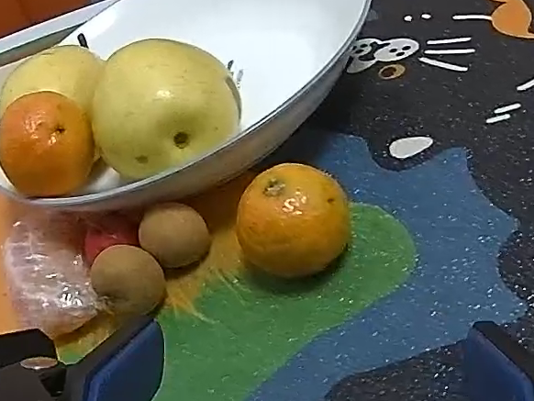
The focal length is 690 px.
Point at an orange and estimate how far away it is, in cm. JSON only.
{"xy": [293, 220], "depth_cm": 21.7}
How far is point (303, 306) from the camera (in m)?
0.226
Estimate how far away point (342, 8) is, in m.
0.310
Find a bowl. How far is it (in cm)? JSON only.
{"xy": [283, 9], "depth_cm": 35.7}
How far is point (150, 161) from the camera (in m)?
0.247
